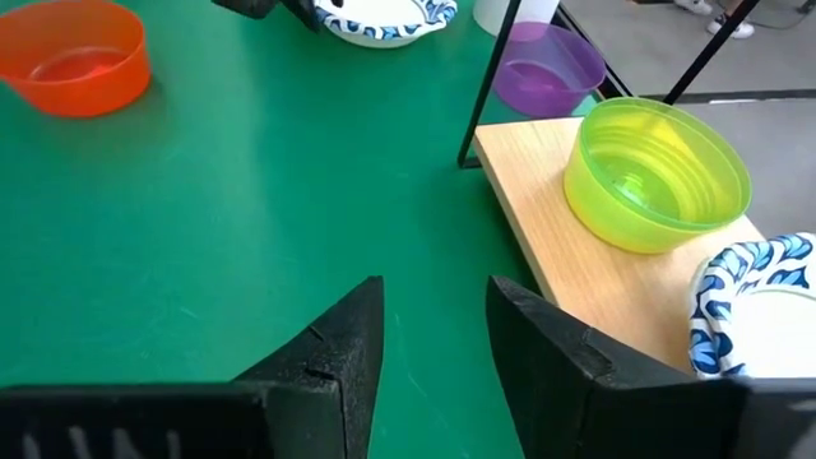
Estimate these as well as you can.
fingertip line-up move for the purple bowl @ (551, 72) (cm; use signs: + is left and up): [-14.0, +5.8]
offset from gripper axis to the white bowl @ (372, 23) (cm; positive means left and up): [+5.4, +10.6]
end effector approach offset of the purple bowl @ (551, 72) (cm): 39.0
forward distance from the gripper tips along the gripper's axis to the white bowl @ (372, 23) (cm): 39.9
